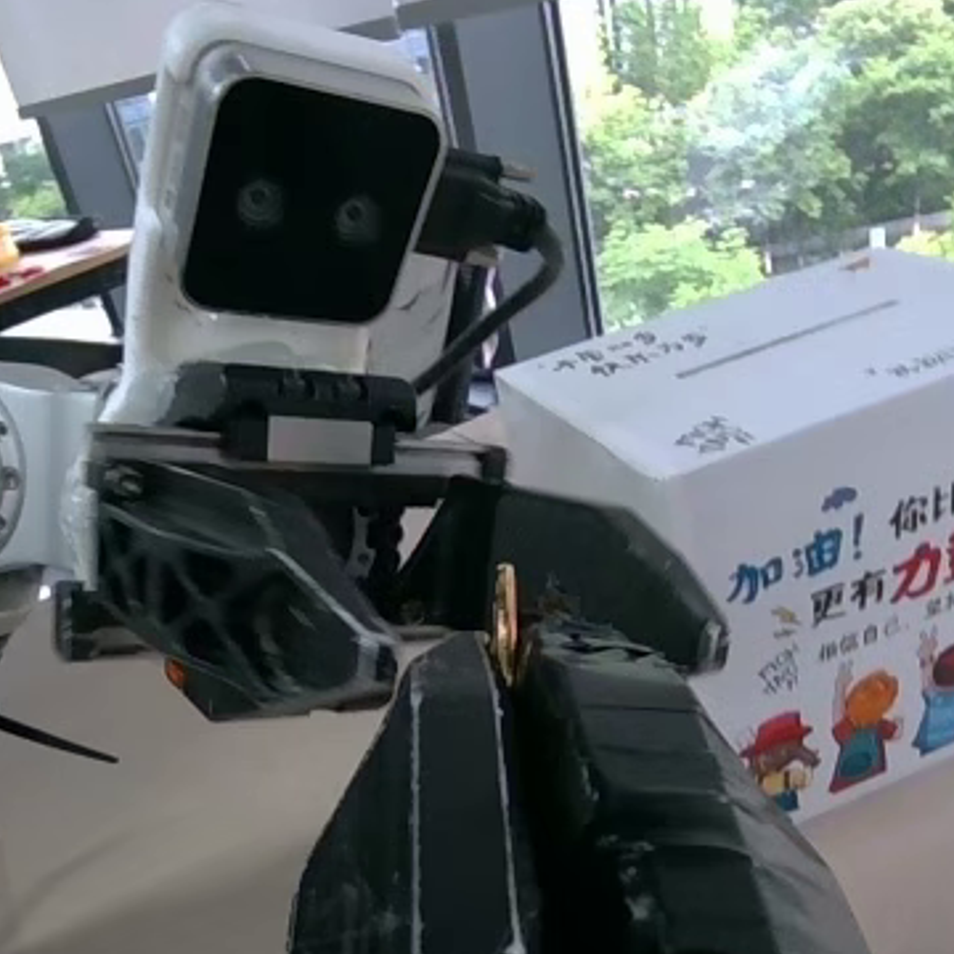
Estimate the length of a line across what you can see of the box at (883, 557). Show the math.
True size: about 21.0 cm
Endpoints: (790, 277), (950, 757)
Size in the image = sqrt((950 - 790)^2 + (757 - 277)^2) = 506 px
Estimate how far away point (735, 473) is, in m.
0.341
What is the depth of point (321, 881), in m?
0.065
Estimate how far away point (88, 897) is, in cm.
39.6
